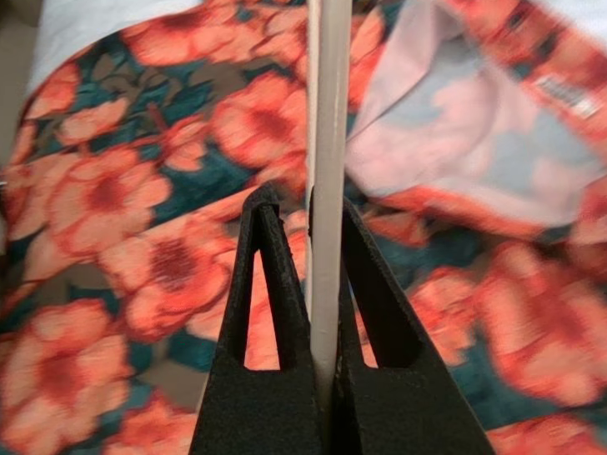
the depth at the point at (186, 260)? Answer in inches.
Approximately 15.0 inches.
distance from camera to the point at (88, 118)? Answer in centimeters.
Approximately 46.3 centimeters.
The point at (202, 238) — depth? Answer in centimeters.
Approximately 38.4 centimeters.
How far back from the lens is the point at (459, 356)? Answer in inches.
Approximately 12.8 inches.
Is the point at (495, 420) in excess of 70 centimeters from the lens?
No.
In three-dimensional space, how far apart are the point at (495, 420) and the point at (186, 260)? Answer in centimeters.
Approximately 22.1 centimeters.
